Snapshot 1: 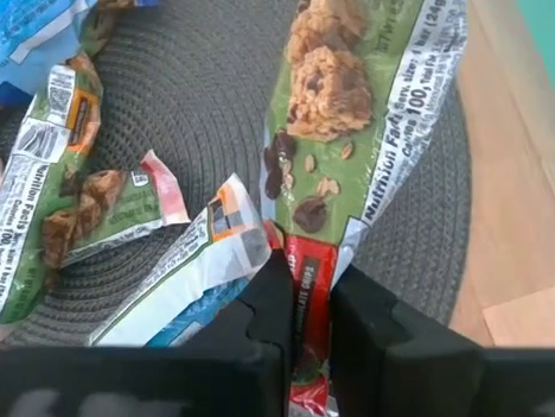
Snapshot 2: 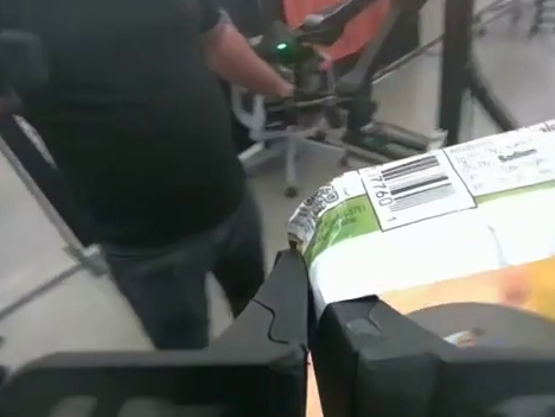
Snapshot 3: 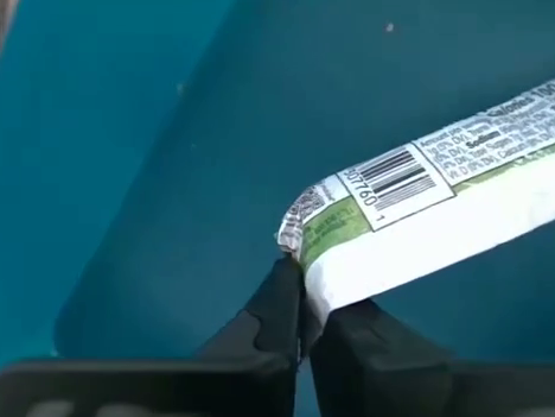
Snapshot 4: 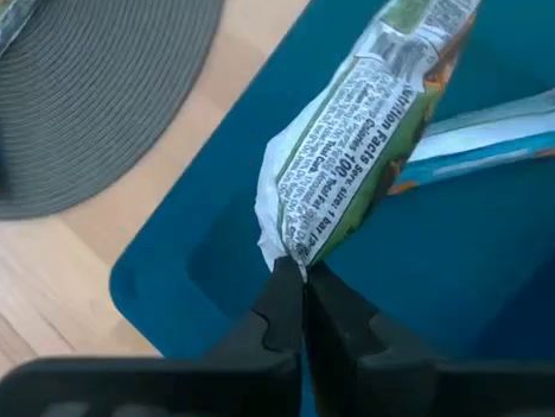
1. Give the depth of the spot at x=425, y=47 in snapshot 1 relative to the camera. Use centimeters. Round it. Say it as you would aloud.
Ten centimetres.
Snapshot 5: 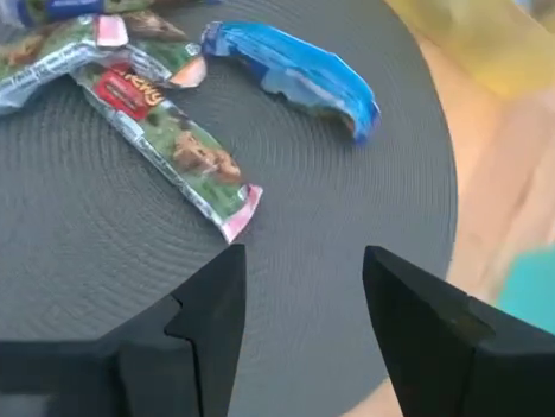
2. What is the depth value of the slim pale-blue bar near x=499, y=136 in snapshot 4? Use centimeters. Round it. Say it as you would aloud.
Twenty centimetres.
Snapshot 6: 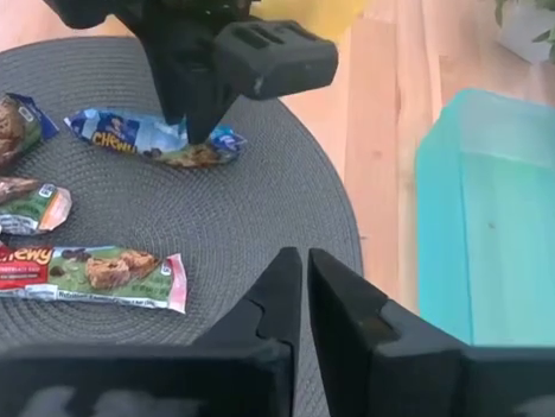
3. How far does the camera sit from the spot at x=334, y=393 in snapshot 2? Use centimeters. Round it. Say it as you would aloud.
Seven centimetres.
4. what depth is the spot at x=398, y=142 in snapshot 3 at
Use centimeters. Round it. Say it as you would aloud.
Thirteen centimetres.
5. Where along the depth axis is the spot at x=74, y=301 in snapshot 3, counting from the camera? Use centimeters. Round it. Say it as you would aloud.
Seventeen centimetres.
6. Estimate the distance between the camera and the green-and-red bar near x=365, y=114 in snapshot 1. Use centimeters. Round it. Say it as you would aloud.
Nine centimetres.
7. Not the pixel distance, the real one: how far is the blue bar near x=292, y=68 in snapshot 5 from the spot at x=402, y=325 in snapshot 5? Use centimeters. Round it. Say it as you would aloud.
Nineteen centimetres.
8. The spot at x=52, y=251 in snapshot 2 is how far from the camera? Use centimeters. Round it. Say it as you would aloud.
One hundred ninety-nine centimetres.
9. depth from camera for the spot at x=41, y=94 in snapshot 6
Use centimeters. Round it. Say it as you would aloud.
Twenty-nine centimetres.
